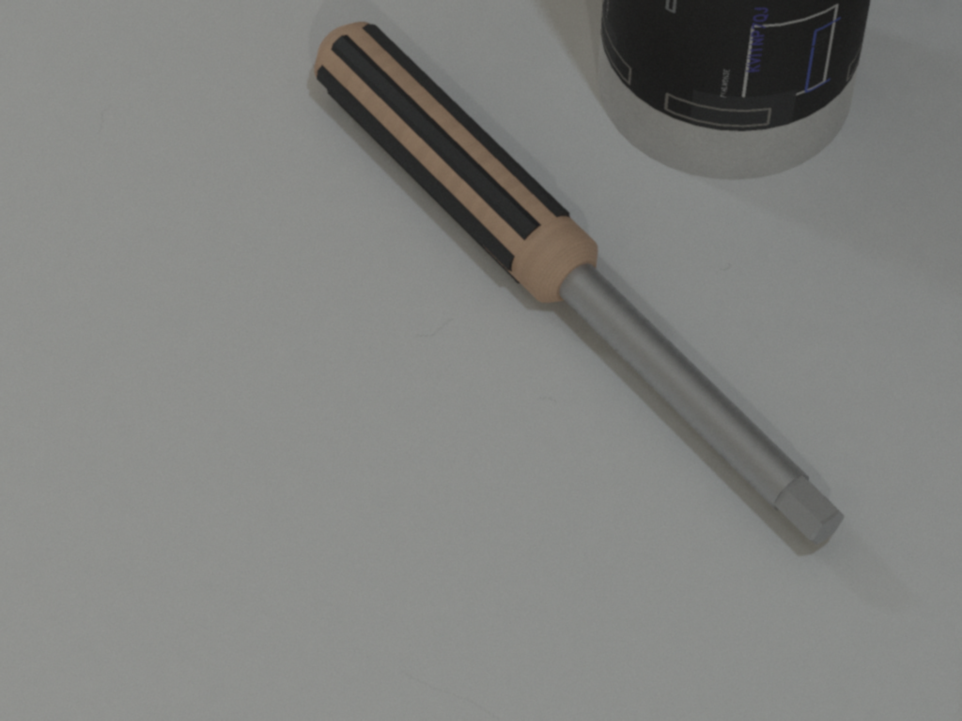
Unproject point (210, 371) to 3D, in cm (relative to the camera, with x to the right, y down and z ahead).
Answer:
(-5.2, 0.2, 53.6)

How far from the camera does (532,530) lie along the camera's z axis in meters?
0.515

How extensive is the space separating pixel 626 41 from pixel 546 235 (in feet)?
0.146

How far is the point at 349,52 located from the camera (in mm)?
562

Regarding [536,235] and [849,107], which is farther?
[849,107]

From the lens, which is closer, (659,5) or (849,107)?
(659,5)

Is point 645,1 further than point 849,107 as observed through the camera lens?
No

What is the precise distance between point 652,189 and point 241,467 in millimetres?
104

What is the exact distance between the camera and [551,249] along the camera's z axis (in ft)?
1.752

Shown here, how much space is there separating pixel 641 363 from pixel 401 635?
0.228 ft

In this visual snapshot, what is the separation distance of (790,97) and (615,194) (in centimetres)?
4.1

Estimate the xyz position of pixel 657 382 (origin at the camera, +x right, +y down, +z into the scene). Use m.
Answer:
(0.033, 0.004, 0.523)

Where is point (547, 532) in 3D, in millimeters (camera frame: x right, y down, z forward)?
(12, 32, 515)

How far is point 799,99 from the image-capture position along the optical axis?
0.549 meters

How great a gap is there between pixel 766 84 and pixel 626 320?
0.056 metres

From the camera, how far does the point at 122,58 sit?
1.911 ft

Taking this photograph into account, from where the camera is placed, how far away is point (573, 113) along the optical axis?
0.575 meters

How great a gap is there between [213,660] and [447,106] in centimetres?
12.5

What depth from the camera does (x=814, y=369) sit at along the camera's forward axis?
53.8cm

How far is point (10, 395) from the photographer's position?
20.93 inches

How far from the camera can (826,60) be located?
0.545 m
